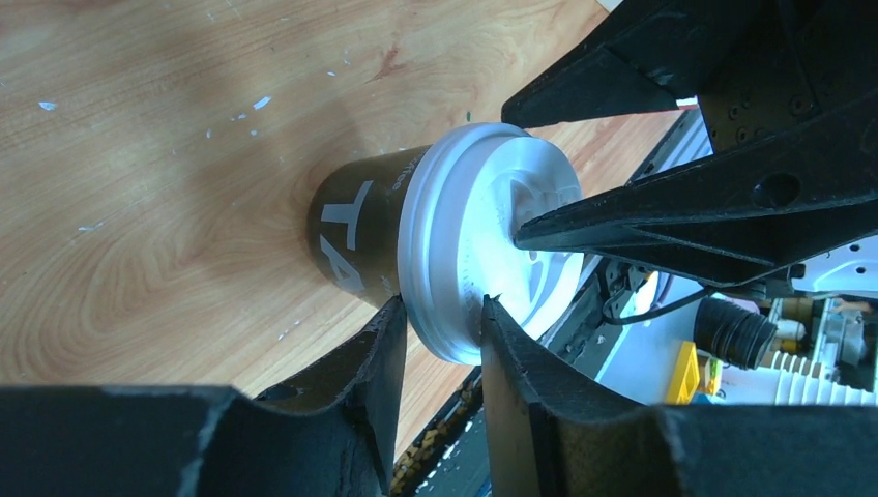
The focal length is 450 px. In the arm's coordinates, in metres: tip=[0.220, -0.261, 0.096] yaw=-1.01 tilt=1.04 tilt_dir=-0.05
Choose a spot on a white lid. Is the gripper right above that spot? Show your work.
White lid: pixel (495, 176)
Where the gripper would land: (358, 284)
Error right in the image ≈ 0.010 m
Error up in the image ≈ 0.043 m
Image right, in the arm's axes = (cos(yaw), sin(yaw)) = (cos(-1.01), sin(-1.01)) = (0.532, -0.847)
Image up, in the arm's axes = (-sin(yaw), cos(yaw)) = (0.847, 0.532)
Move = error right * image right + error up * image up = 0.010 * (0.532, -0.847) + 0.043 * (0.847, 0.532) = (0.042, 0.014) m
Goal = tip + move = (0.220, -0.261) + (0.042, 0.014) = (0.262, -0.247) m
Length of the move = sqrt(0.042^2 + 0.014^2) = 0.044 m
Lined up (within 0.02 m)? 0.044 >= 0.02, so no
